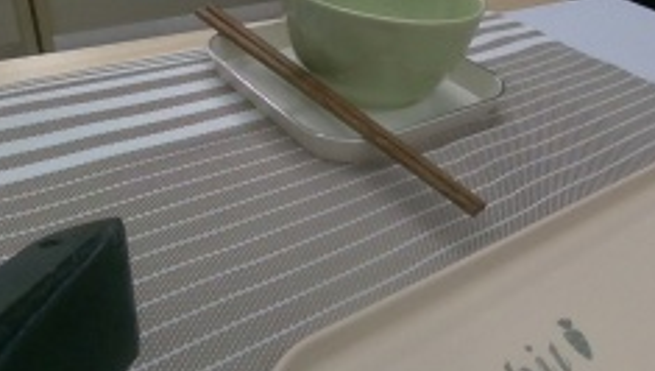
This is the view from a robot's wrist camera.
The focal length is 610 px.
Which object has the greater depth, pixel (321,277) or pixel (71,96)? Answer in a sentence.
Pixel (71,96) is more distant.
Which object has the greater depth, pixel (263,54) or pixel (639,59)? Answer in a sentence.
Pixel (639,59) is more distant.
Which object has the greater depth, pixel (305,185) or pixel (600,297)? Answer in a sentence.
Pixel (305,185) is more distant.
